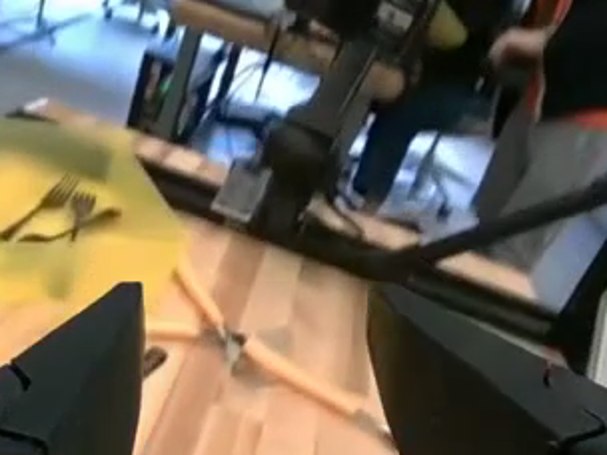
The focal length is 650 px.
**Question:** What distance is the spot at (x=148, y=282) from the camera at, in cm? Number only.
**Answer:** 59.8

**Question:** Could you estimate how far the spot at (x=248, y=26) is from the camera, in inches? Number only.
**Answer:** 76.8

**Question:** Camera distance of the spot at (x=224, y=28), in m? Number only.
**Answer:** 1.959

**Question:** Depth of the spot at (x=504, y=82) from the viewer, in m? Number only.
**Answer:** 2.066

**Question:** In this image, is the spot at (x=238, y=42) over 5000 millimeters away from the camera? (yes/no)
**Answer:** no

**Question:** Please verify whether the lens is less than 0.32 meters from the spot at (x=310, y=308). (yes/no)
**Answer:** no

